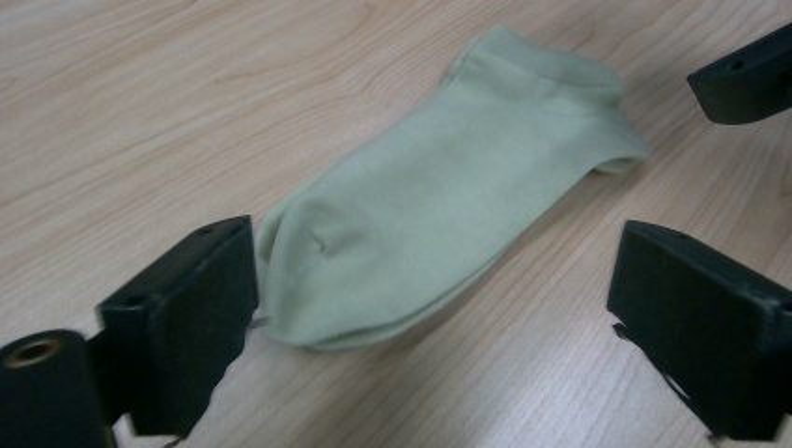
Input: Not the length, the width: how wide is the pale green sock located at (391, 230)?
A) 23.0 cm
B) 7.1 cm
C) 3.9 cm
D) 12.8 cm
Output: B)
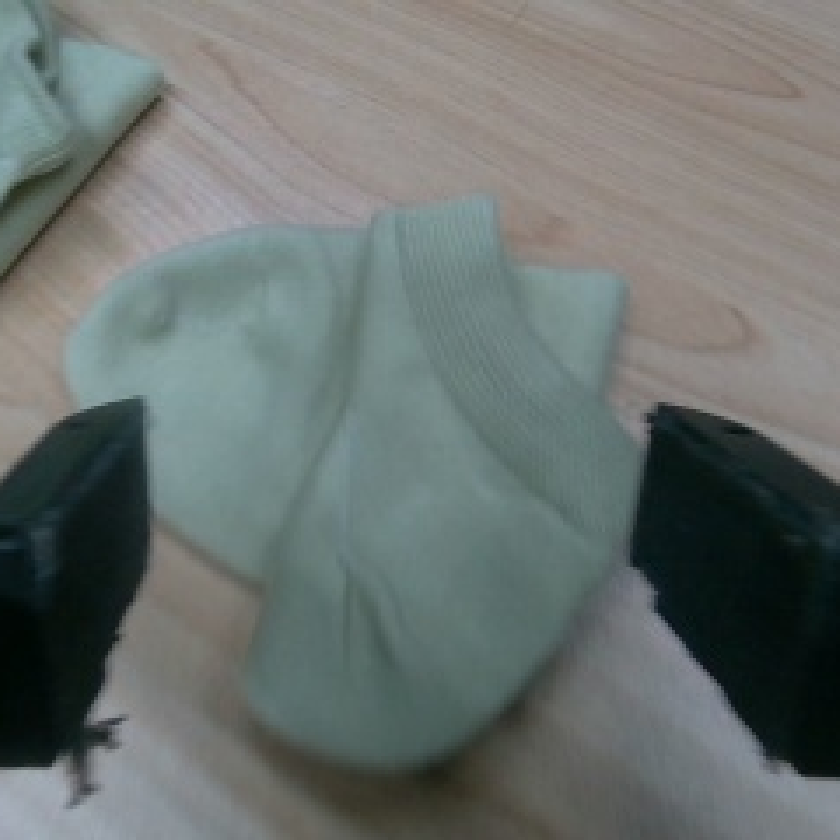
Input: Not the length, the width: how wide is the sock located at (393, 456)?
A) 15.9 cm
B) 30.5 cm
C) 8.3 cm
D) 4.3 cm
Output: C)
